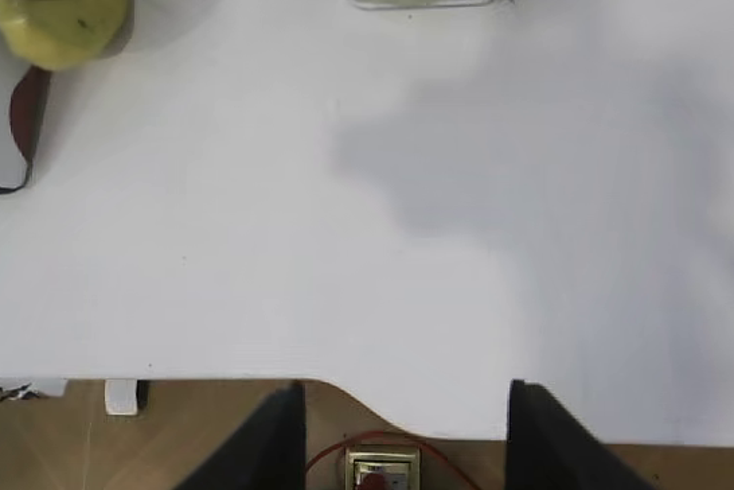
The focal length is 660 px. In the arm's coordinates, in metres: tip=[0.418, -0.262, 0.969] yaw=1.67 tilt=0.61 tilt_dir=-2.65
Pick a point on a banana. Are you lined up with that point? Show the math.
Banana: at (59, 22)
Going straight down, the gripper lands at: (495, 397)
Error right in the image ≈ -0.186 m
Error up in the image ≈ 0.168 m
Image right, in the arm's axes = (cos(yaw), sin(yaw)) = (cos(1.67), sin(1.67)) = (-0.099, 0.995)
Image up, in the arm's axes = (-sin(yaw), cos(yaw)) = (-0.995, -0.099)
Move = error right × image right + error up × image up = -0.186 × (-0.099, 0.995) + 0.168 × (-0.995, -0.099) = (-0.149, -0.202) m
Goal = tip + move = (0.418, -0.262) + (-0.149, -0.202) = (0.269, -0.464) m
Distance to move = √((-0.149)² + (-0.202)²) = 0.251 m
Lined up (within 0.02 m)? 0.251 ≥ 0.02, so no
